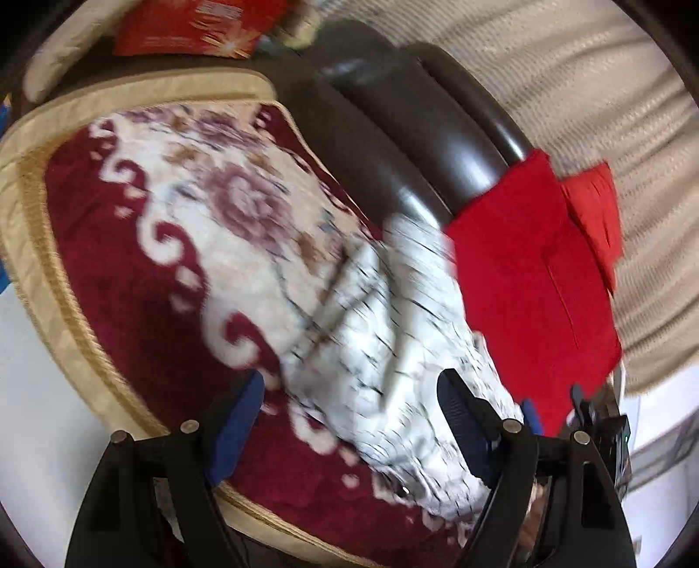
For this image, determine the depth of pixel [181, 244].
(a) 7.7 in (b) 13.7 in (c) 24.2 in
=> a
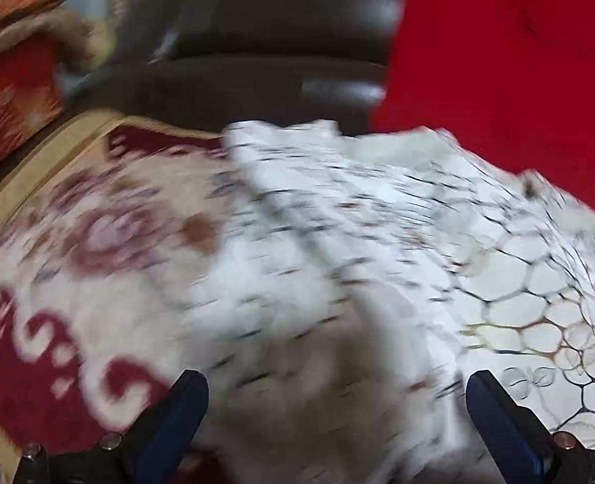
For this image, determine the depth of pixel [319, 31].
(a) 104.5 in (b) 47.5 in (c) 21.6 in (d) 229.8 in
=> c
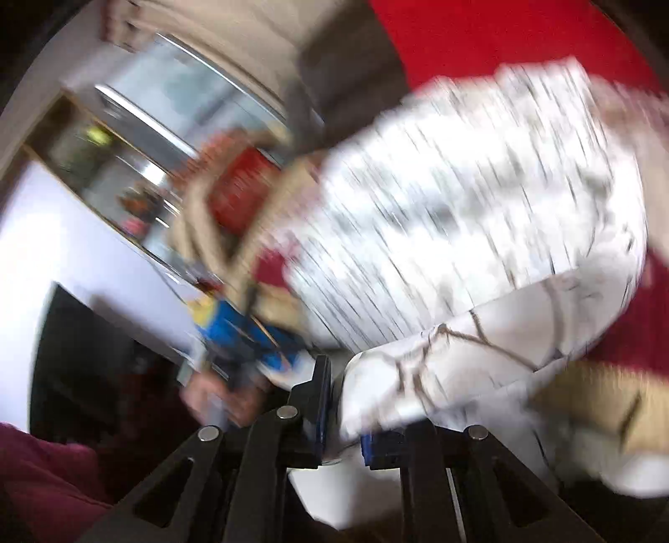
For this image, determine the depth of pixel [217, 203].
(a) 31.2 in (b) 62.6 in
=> a
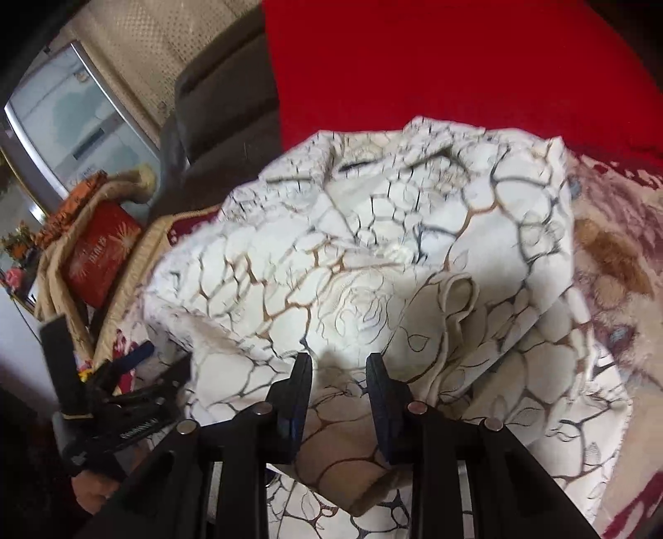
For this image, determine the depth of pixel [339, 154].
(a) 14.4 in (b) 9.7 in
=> a
